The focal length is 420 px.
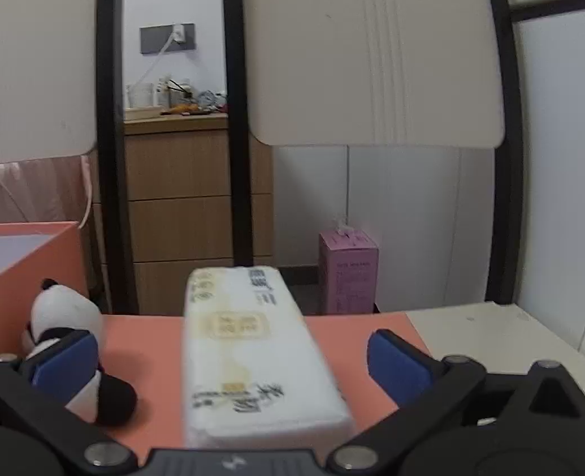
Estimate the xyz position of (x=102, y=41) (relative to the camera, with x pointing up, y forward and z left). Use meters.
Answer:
(0.209, 0.377, 0.193)

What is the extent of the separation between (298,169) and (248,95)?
0.97m

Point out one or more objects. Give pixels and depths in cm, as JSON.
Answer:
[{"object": "panda toy", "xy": [73, 349], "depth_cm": 11.0}, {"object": "tissue pack", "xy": [260, 360], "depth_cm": 15.6}, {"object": "table", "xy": [497, 349], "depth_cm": 37.9}]

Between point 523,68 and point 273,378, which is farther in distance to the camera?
point 523,68

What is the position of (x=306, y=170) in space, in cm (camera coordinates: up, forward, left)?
(21.9, 137.4, -4.8)

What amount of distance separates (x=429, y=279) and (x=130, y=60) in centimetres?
108.1

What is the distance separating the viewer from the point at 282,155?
1.35 metres

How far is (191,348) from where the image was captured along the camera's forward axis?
16.4 centimetres

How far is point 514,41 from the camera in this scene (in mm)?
421

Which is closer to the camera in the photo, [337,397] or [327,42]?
[337,397]

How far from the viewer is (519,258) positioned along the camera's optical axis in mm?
486

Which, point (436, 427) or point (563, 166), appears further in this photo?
point (563, 166)

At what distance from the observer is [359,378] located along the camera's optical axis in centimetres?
29.0

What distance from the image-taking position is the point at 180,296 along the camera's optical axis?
37.95 inches

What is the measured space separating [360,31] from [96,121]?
0.963ft

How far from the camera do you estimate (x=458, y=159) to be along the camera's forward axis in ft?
2.19

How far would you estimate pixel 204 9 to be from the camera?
118.2 centimetres

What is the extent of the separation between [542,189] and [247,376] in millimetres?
440
